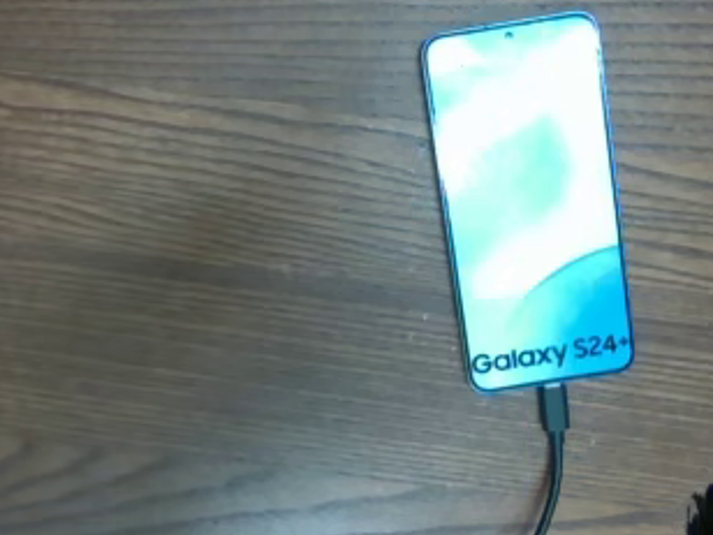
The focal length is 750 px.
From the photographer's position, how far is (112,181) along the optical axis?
1.080 ft

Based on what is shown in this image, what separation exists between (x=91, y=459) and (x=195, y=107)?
0.167m

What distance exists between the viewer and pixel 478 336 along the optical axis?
335mm

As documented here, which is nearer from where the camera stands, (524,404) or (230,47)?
(230,47)

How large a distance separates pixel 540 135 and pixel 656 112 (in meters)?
0.055

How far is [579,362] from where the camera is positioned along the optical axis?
13.25 inches

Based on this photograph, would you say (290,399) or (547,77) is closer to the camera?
(547,77)

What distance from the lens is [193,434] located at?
343 millimetres

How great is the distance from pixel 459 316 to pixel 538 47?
12.0cm

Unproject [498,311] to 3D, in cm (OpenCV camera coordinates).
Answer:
(6.3, 1.9, 33.3)

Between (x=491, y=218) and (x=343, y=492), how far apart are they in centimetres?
14.3

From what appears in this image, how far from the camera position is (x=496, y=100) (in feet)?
1.059

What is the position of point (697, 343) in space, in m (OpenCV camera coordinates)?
(0.156, 0.035, 0.346)

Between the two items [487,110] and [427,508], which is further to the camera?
[427,508]

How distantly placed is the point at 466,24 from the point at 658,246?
0.430 ft

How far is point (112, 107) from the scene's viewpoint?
326 millimetres

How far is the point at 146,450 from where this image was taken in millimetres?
344

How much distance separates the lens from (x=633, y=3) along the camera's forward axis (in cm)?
32.8

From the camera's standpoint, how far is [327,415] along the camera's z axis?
0.344m

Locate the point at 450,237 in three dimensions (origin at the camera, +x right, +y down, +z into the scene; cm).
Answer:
(4.1, -1.3, 33.2)

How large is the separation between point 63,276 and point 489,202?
0.191m
